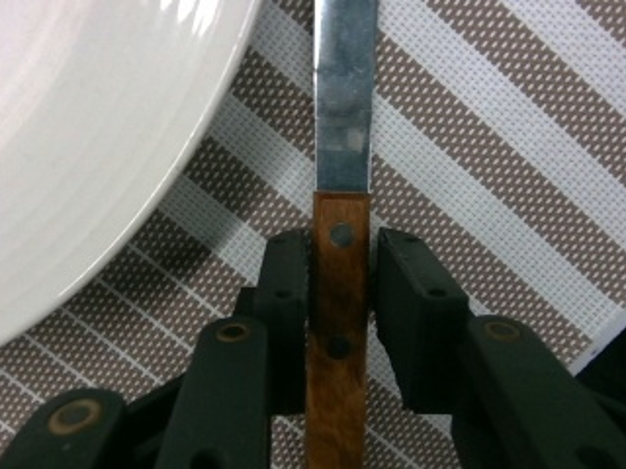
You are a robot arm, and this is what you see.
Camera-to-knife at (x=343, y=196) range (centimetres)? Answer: About 9.3 centimeters from the camera.
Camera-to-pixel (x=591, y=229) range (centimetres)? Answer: About 10.9 centimeters from the camera.
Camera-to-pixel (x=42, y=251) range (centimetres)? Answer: About 8.8 centimeters from the camera.
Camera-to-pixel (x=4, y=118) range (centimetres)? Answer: About 9.7 centimeters from the camera.
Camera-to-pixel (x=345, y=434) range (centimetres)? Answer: About 9.9 centimeters from the camera.
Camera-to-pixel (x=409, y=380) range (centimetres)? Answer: About 7.2 centimeters from the camera.
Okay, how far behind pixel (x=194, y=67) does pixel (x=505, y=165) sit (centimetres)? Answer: 2.7 centimeters farther.
